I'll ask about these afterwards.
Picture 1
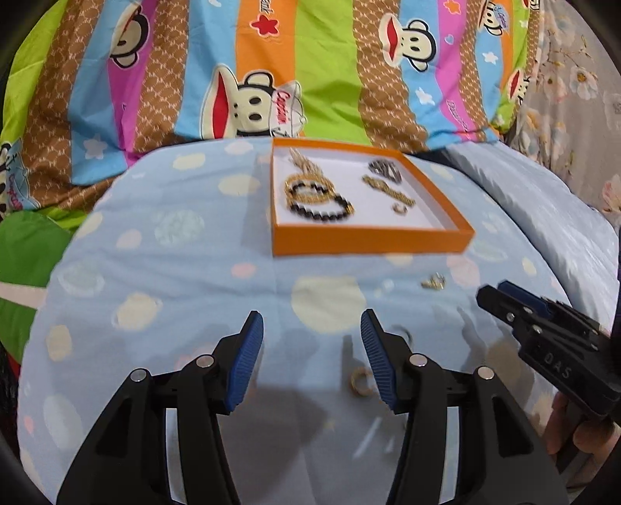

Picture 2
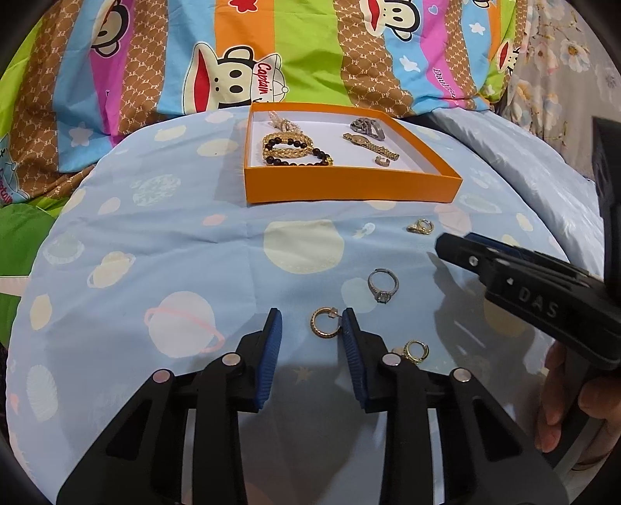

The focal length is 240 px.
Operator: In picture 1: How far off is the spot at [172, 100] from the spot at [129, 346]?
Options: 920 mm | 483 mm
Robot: 483 mm
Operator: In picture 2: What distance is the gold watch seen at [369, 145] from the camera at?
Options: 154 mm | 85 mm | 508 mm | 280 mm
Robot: 280 mm
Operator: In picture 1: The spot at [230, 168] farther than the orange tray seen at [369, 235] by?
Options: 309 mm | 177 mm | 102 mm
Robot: 102 mm
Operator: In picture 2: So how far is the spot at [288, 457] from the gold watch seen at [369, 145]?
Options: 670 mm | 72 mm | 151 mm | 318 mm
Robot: 318 mm
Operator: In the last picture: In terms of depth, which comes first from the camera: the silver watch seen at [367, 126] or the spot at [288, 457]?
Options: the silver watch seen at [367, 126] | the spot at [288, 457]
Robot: the spot at [288, 457]
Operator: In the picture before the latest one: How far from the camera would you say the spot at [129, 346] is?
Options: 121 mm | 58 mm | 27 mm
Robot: 121 mm
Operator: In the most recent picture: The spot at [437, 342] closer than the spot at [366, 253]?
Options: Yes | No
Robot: Yes
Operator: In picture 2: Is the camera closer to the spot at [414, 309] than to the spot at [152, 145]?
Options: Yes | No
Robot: Yes
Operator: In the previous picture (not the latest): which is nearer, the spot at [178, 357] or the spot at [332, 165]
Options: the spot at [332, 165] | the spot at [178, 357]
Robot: the spot at [178, 357]
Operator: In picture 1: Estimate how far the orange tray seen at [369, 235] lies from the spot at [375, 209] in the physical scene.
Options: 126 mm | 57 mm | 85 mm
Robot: 85 mm
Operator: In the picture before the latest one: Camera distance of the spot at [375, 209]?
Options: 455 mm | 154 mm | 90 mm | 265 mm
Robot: 265 mm
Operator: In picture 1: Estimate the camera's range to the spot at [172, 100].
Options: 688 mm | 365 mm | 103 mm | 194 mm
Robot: 365 mm
